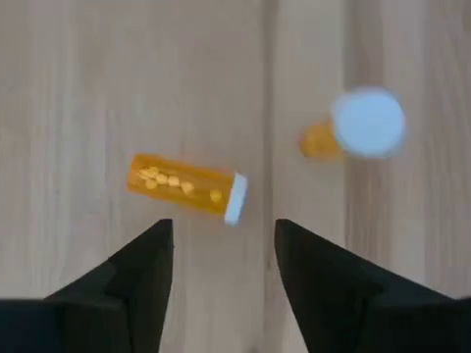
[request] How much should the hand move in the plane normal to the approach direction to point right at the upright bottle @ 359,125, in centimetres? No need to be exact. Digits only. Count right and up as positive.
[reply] +5, +3
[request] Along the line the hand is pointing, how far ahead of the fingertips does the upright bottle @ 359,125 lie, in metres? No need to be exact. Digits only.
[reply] 0.03
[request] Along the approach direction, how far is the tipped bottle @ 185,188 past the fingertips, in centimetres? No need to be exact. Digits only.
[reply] 6
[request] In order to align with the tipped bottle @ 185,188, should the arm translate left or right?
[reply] left
